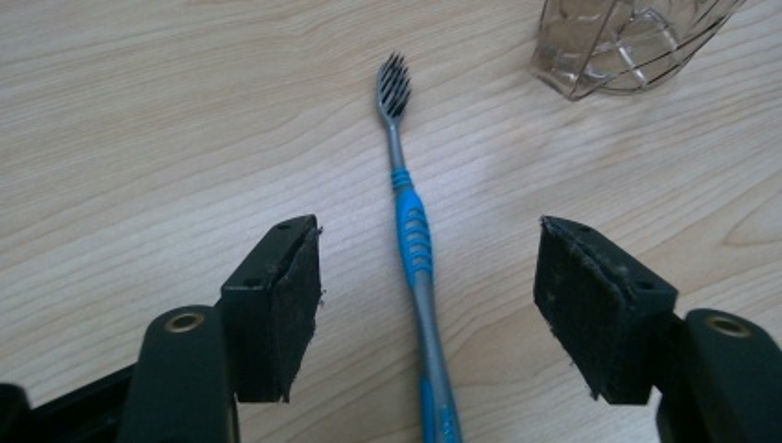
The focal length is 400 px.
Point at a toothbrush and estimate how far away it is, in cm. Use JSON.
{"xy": [438, 405], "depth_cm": 13.1}
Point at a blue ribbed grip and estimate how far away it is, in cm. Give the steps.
Position in the image: (414, 235)
Endpoints: (397, 228), (426, 225)
Span in the image = √((426 - 397)² + (228 - 225)²) = 29 px
Real span ≈ 1.1 cm
Distance = focal length · real span / span in the image = 400 · 1.1 / 29 = 15.2 cm
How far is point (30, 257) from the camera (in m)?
0.161
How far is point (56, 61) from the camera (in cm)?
20.1
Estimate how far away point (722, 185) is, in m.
0.170
